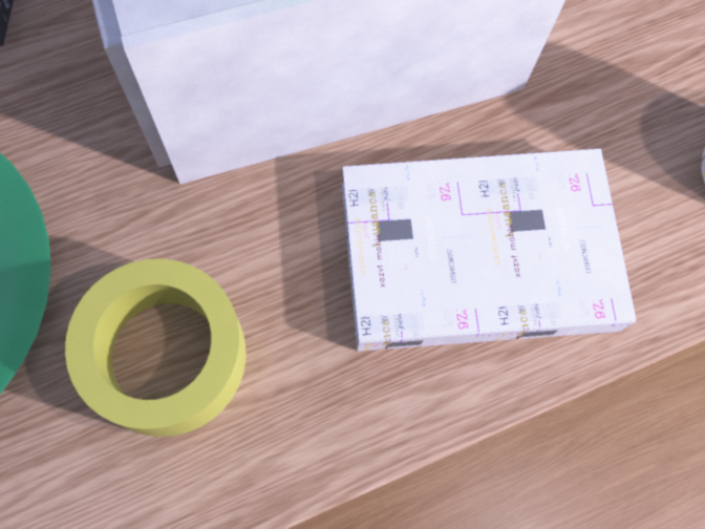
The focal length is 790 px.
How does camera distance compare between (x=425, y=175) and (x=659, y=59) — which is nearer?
(x=425, y=175)

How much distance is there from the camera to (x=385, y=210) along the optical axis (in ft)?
1.823

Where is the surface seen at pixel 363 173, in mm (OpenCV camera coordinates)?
(8, -65, 564)

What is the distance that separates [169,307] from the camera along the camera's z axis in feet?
1.832

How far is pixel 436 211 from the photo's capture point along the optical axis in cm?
55.7

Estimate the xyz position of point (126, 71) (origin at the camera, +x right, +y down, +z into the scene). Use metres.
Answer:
(-0.133, -0.114, 0.459)

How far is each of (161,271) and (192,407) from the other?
0.093 meters

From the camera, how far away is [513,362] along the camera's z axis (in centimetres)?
55.6

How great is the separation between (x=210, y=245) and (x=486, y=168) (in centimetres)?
20.8

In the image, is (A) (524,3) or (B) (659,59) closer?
(A) (524,3)

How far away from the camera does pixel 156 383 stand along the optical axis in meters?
0.541

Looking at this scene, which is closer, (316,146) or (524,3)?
(524,3)

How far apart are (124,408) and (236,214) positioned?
16.9 centimetres

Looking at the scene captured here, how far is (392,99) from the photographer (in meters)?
0.570

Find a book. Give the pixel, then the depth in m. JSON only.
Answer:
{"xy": [484, 250], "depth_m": 0.549}

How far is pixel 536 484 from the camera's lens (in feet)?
3.878

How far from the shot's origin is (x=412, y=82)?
0.556 m

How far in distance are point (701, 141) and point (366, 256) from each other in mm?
283
